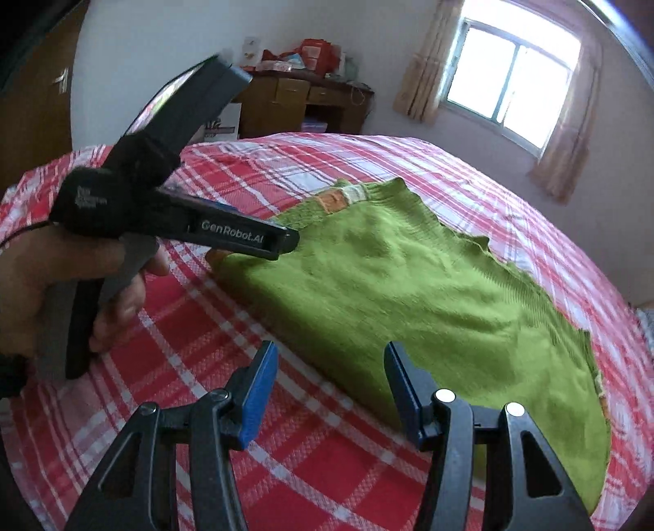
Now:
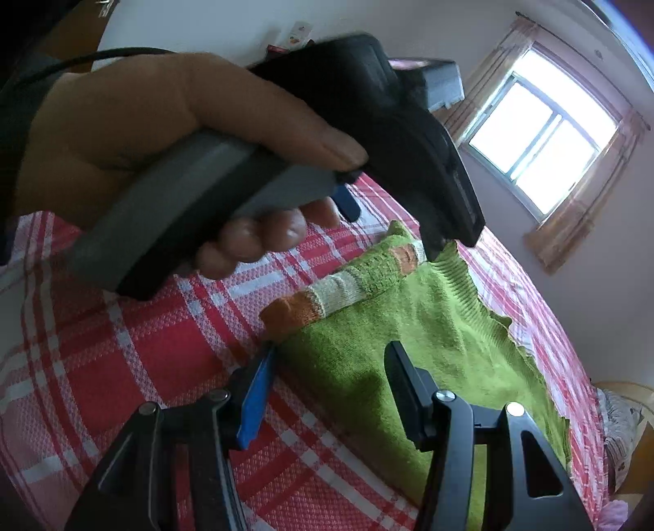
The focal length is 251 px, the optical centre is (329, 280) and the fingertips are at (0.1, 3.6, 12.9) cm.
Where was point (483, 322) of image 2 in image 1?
[447, 242]
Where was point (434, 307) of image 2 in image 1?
[365, 230]
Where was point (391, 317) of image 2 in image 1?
[306, 242]
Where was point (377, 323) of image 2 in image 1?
[296, 250]
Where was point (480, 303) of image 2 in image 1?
[443, 227]
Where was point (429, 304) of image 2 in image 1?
[360, 229]
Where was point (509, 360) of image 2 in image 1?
[487, 273]
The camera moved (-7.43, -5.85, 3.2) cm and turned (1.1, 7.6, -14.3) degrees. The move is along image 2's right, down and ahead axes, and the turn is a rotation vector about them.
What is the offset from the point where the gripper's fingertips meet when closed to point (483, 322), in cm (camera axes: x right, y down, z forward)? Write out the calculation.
Same point in image 1: (447, 242)
Lens distortion: too large to triangulate
Estimated depth ≈ 24.2 cm
Right of the camera ≈ 17.3 cm
Down from the camera ≈ 4.8 cm
From the fingertips = (right, down, depth) − fingertips = (17.3, 4.8, 24.2) − (0.1, 3.6, 12.9) = (17.2, 1.2, 11.3) cm
Would the fingertips close on that exact spot? no
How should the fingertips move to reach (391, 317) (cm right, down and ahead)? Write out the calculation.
Same point in image 1: (306, 242)
Lens distortion: small
Without the rotation = (306, 242) rotated by (-1.1, -7.6, 14.3) degrees = (282, 237)
Disparity in x = 282 − 391 = -109 px
Pixels from centre = 282 − 329 = -47 px
Depth = (focal length × move right − pixels from centre × move ahead) / disparity = (251 × (-7.43) − (-47) × 3.2) / (-109) = (-1864.93 − (-150.4)) / (-109) = -1714.53 / (-109) = 15.7 cm
Right of the camera = (x − centre x) × depth / focal length = (391 − 329) × 15.7 / 251 = 3.9 cm
Down from the camera = (y − centre y) × depth / focal length = (317 − 280) × 15.7 / 251 = 2.3 cm
From the fingertips = (right, down, depth) − fingertips = (3.9, 2.3, 15.7) − (0.1, 3.6, 12.9) = (3.8, -1.3, 2.8) cm
Would the fingertips close on that exact spot? no
